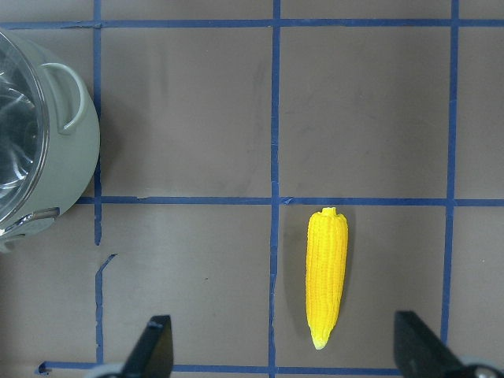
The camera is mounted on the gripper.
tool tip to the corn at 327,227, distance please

12.1in

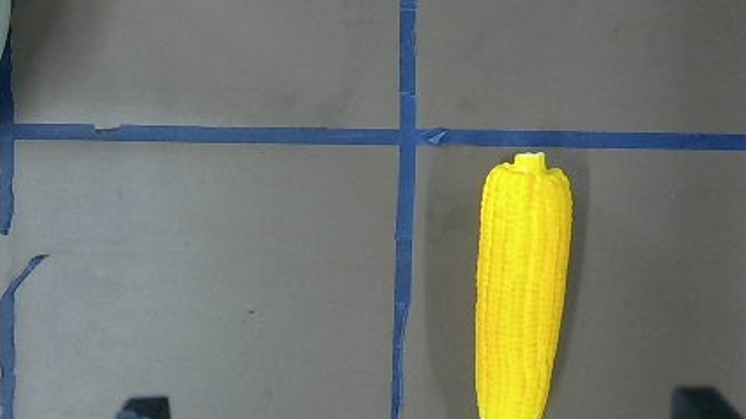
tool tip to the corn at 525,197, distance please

11.9in

